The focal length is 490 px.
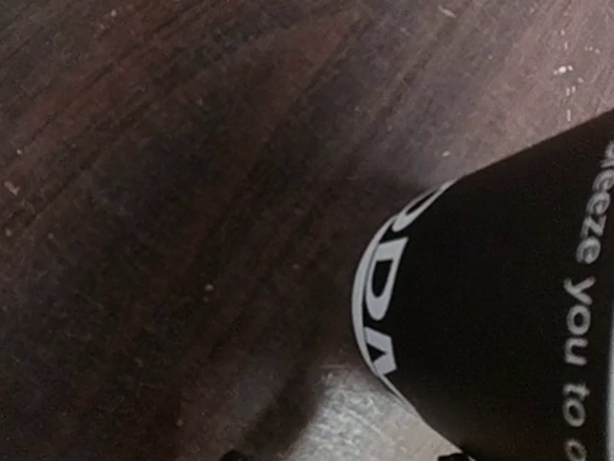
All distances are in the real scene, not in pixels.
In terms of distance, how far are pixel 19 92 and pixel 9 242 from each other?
38mm

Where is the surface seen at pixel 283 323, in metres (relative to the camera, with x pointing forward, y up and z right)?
(0.124, -0.024, -0.006)

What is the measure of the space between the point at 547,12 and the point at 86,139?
0.17 m

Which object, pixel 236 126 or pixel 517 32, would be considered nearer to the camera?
pixel 236 126

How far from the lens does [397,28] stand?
5.48 inches

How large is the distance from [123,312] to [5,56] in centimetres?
7.3

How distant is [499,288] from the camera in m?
0.06

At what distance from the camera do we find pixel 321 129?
130 millimetres

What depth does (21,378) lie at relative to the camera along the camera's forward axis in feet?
0.34

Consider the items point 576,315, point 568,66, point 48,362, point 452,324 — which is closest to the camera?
point 576,315

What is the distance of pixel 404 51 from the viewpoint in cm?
13.9

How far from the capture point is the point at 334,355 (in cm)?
12.7

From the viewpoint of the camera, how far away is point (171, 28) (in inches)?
4.71

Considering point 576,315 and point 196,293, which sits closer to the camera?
point 576,315

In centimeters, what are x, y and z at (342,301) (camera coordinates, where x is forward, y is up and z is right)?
(12.9, -1.9, 0.9)

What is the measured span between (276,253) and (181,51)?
5.8cm

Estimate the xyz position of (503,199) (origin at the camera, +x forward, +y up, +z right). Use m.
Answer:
(0.069, 0.005, 0.029)

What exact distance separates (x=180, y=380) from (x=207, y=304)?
20mm

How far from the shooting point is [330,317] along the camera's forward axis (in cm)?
12.8

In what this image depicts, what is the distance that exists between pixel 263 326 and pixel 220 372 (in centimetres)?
1.6

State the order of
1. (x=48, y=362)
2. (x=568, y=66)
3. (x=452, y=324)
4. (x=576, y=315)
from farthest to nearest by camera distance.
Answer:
(x=568, y=66) > (x=48, y=362) > (x=452, y=324) > (x=576, y=315)

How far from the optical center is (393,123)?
137 millimetres
